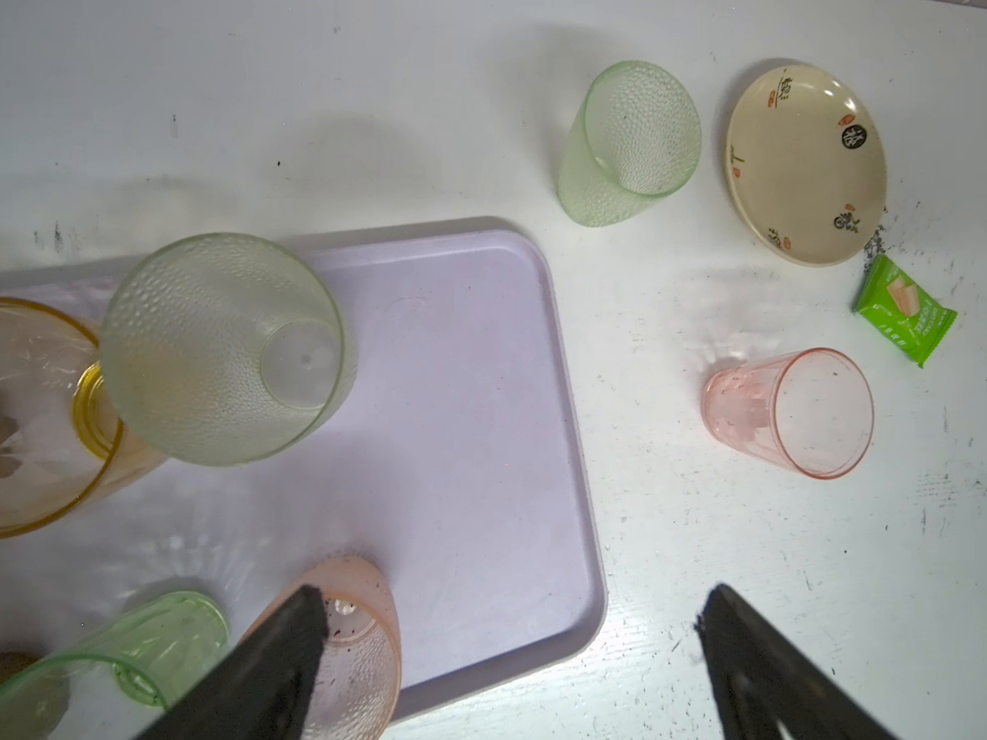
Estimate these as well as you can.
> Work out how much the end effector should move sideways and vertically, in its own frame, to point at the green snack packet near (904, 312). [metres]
right: 0.326; down: 0.032
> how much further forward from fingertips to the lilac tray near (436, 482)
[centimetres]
15.3
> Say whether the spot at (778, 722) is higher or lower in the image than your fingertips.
lower
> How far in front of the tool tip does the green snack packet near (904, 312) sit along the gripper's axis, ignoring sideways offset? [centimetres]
26.1
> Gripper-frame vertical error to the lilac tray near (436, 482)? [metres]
down: 0.100
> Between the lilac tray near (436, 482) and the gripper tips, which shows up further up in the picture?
the lilac tray near (436, 482)
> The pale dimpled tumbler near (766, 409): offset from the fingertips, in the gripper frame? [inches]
right: 6.1; down: 1.9; forward: 5.9
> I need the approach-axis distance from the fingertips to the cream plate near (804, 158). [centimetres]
32.0
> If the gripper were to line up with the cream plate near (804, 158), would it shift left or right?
right
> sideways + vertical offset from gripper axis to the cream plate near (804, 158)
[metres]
right: 0.248; up: 0.073
